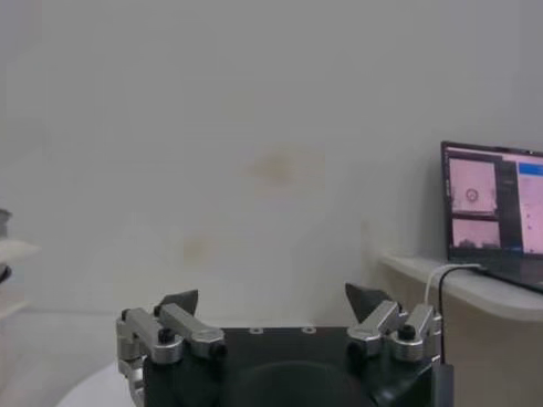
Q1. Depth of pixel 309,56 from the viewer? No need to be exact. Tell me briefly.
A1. Looks like 78 cm.

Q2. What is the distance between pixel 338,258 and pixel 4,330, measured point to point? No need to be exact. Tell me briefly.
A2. Around 65 cm, point to point.

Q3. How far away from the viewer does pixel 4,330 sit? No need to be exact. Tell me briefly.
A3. Pixel 4,330 sits about 60 cm away.

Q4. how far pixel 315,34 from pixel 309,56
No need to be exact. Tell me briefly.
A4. Somewhere around 5 cm.

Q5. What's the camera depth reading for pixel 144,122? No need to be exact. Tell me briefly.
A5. 72 cm.

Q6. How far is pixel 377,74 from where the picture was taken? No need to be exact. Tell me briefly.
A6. 81 cm.

